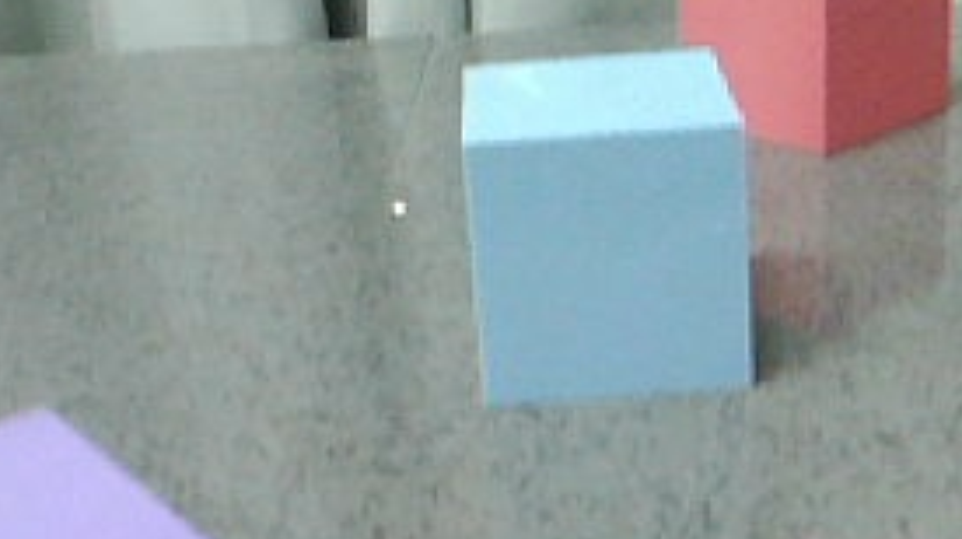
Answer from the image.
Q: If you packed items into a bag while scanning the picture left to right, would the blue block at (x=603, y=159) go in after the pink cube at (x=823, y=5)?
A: no
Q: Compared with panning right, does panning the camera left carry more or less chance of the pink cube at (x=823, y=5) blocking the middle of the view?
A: less
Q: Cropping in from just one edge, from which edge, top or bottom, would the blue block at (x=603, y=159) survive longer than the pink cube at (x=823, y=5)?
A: top
